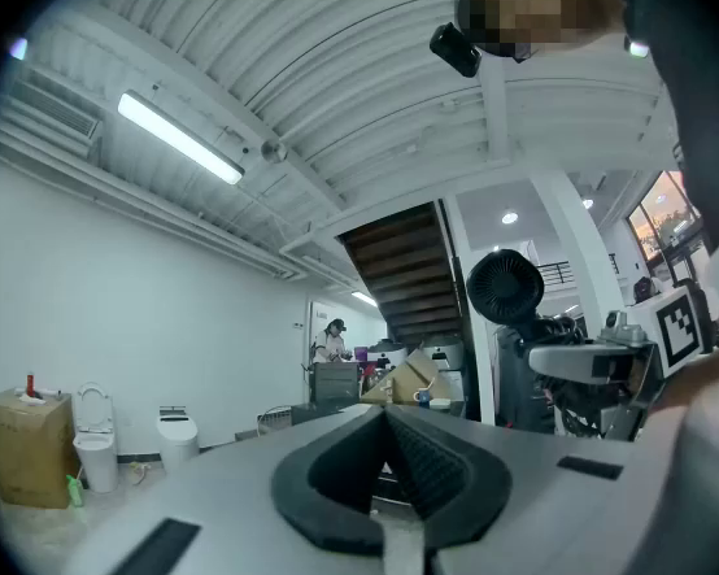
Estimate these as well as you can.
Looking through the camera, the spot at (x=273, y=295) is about 308.8 centimetres away.
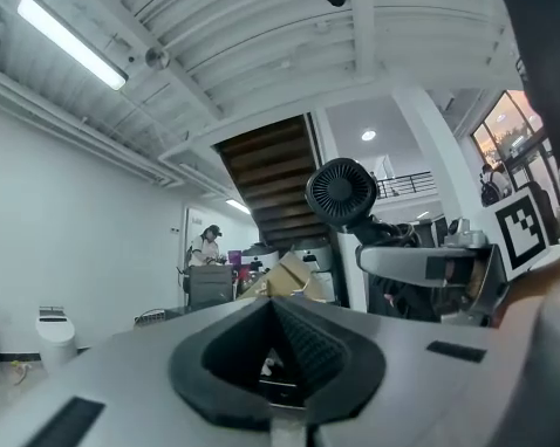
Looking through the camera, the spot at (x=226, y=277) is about 151.9 centimetres away.
